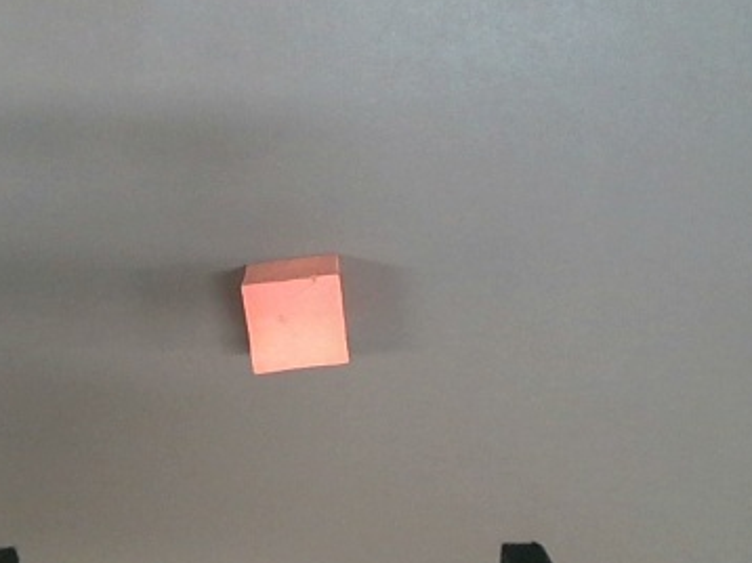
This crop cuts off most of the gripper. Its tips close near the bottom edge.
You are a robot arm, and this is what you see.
gripper pushed 600 millimeters where it points... still short of the orange block near (295,314)? Return a boolean.
false
